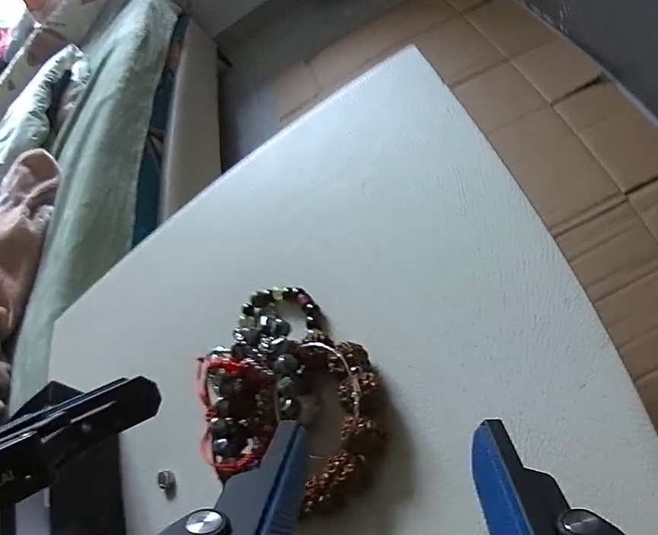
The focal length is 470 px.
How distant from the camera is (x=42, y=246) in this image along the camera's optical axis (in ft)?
1.888

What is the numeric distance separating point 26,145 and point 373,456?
91.7cm

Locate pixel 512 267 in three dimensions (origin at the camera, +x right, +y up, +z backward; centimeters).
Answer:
(7.7, 0.1, -18.8)

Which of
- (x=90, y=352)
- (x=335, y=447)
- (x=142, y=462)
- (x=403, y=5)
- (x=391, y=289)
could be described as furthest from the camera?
(x=403, y=5)

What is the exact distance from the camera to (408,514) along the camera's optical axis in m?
0.166

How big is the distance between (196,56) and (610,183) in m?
1.199

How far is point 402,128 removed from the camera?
0.876 ft

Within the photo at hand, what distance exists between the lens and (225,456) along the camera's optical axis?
0.202 metres

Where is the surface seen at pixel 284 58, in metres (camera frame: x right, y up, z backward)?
(-0.156, 0.671, -1.397)

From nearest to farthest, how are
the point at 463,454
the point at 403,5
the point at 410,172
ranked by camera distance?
1. the point at 463,454
2. the point at 410,172
3. the point at 403,5

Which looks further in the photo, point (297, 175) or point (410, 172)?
point (297, 175)

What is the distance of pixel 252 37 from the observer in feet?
5.386

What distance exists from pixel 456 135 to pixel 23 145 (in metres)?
0.884

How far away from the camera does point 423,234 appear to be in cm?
22.4

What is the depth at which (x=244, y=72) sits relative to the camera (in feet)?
4.924

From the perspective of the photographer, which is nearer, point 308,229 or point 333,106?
point 308,229

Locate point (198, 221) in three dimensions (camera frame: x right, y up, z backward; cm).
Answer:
(-10.1, 3.7, -35.2)

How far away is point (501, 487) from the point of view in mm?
83

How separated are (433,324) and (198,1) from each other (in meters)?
1.732

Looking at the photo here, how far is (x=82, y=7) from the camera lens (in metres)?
1.372

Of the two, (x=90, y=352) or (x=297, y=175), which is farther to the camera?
(x=90, y=352)

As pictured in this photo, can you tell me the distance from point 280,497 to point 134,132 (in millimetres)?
855

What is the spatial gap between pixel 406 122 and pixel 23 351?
0.501m
